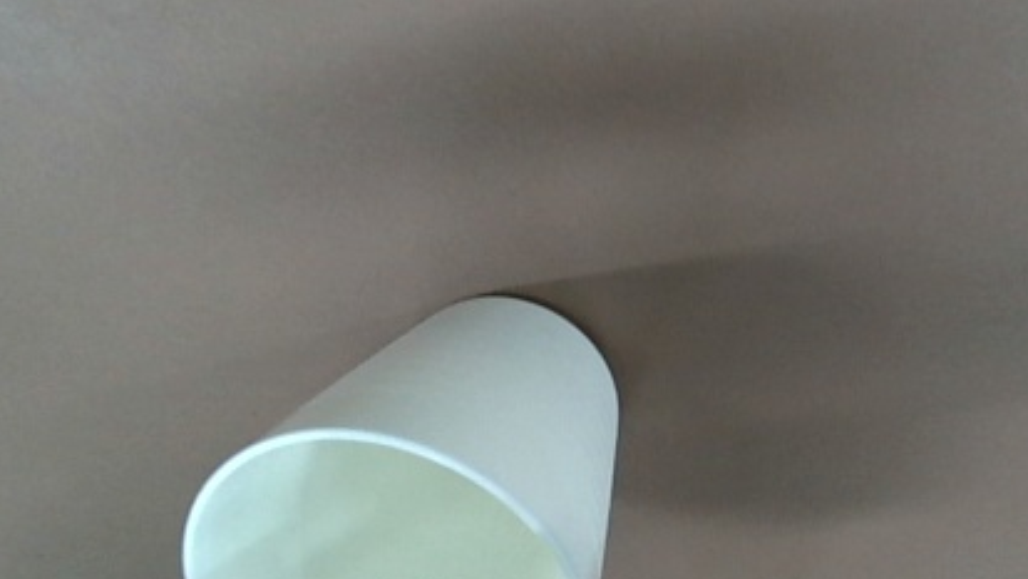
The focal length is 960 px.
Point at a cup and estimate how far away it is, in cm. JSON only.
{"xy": [324, 525], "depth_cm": 19.9}
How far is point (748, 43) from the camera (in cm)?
20.6
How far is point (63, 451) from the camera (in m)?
0.28
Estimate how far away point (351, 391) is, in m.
0.18
